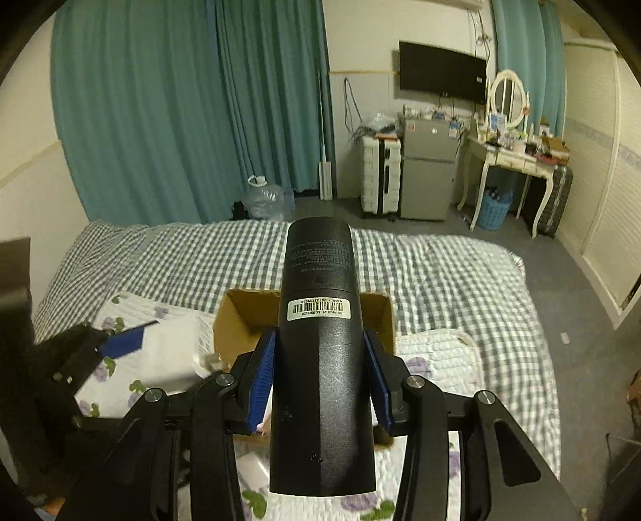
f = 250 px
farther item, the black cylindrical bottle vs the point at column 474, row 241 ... the point at column 474, row 241
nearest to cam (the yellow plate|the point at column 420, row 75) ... no yellow plate visible
